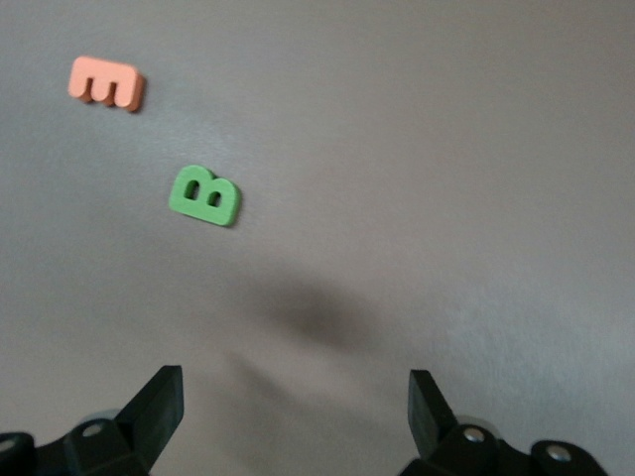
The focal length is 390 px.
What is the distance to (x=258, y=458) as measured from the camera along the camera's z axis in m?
0.195

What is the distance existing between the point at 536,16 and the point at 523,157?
7.0 centimetres

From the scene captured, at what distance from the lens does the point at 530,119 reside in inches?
7.49

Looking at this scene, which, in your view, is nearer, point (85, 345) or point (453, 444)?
point (453, 444)

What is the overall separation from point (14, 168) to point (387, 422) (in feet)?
0.755

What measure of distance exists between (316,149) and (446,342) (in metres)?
0.117

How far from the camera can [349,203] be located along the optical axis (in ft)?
0.630

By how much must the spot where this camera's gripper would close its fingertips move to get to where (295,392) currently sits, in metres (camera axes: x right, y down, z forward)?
(-0.003, 0.014, 0.030)

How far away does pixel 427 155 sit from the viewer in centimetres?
19.1

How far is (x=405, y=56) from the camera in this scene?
190 millimetres

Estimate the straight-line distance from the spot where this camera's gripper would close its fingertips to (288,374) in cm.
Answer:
3.1

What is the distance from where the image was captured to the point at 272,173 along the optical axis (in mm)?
192

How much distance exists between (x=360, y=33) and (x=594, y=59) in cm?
11.7

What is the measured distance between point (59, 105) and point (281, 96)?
11.3cm

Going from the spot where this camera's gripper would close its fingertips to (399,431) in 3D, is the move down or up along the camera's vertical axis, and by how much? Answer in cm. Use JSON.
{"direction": "down", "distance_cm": 3.4}

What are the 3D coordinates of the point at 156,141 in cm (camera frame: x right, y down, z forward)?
(-8.3, -5.1, 19.3)

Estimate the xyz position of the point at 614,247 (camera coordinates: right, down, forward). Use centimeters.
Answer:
(14.8, 0.3, 19.1)

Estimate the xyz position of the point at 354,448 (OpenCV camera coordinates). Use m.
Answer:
(0.017, 0.105, 0.195)

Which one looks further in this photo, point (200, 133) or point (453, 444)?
point (200, 133)

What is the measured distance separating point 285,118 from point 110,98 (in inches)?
3.43

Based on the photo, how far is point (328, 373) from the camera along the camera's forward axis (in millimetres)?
194

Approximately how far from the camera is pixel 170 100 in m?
0.192

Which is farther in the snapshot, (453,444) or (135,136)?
(135,136)

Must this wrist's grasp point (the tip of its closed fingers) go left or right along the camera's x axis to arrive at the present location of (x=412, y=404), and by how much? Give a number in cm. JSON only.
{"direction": "right", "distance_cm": 4.5}

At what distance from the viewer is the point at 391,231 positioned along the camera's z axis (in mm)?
192
